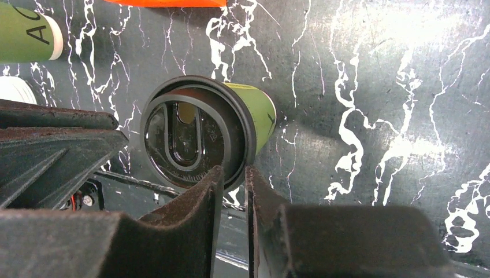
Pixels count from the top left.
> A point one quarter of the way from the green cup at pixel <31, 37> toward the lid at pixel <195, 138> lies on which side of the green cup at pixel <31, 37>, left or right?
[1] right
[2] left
1
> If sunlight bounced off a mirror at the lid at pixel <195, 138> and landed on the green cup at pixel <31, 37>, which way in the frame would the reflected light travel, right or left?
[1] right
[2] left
2
